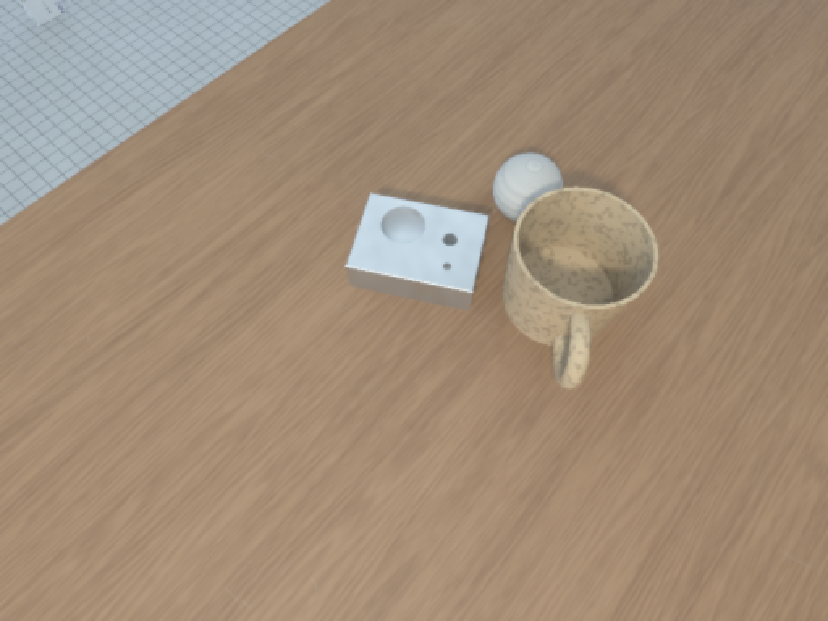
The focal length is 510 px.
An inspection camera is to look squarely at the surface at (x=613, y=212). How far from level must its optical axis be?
3°
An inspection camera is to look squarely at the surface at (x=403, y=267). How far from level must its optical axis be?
89°
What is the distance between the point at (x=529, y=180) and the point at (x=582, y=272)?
65 mm
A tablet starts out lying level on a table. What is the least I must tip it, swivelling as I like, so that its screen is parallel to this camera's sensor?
25°
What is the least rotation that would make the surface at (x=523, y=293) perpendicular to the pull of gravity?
87°
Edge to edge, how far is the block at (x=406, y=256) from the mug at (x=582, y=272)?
16 mm
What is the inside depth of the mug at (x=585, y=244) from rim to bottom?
52 mm
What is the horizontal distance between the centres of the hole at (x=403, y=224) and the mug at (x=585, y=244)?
100 mm
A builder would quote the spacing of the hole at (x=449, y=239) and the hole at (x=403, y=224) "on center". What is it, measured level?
30 mm
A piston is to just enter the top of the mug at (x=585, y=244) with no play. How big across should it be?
68 mm
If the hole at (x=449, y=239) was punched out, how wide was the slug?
9 mm
